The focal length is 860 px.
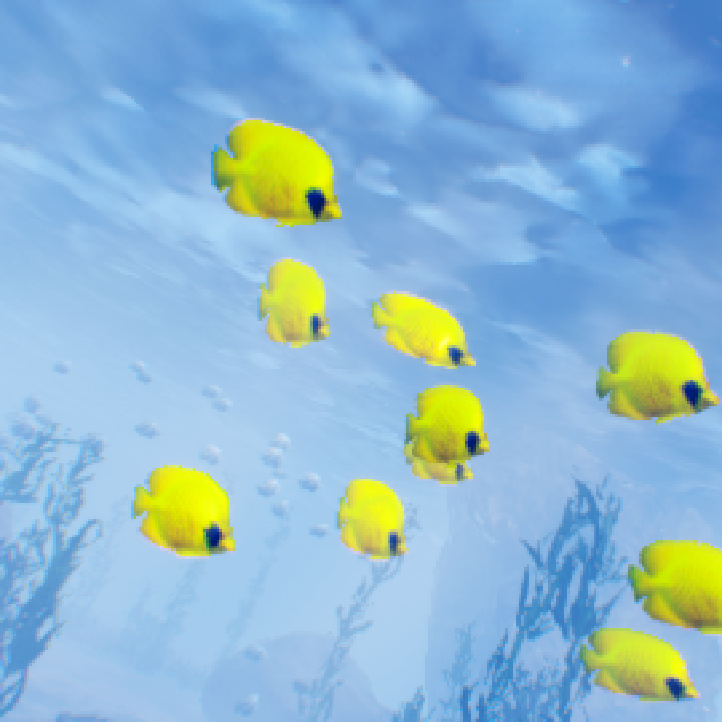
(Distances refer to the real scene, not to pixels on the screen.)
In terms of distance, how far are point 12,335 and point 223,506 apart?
56.7 metres

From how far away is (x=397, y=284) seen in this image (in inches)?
889

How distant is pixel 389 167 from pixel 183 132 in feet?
17.7

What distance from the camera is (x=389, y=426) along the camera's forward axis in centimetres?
3718

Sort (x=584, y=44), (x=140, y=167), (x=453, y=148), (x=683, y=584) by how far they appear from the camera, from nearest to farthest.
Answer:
1. (x=683, y=584)
2. (x=584, y=44)
3. (x=453, y=148)
4. (x=140, y=167)

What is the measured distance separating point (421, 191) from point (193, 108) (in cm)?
514

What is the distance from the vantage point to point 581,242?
54.0 ft

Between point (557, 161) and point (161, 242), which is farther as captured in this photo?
point (161, 242)

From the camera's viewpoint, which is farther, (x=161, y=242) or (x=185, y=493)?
(x=161, y=242)

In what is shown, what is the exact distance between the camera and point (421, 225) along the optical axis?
18997 millimetres

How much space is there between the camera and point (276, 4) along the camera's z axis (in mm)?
14401

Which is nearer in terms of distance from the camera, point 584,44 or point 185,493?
point 185,493

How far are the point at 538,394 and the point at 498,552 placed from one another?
623 cm

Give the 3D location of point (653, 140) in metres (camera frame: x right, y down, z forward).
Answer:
(4.58, -3.40, 12.85)

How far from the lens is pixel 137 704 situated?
2676 cm

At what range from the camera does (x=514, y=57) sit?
12750 mm

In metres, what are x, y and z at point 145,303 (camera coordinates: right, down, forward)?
(-8.10, -2.16, 35.67)

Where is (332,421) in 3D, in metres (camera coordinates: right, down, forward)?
(-1.03, 2.91, 40.93)

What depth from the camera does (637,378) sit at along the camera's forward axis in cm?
422

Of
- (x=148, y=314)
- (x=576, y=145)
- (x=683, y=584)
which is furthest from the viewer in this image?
(x=148, y=314)

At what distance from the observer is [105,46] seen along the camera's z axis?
18.3 metres

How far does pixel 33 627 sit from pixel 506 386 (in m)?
16.1

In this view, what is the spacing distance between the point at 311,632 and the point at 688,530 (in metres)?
13.5
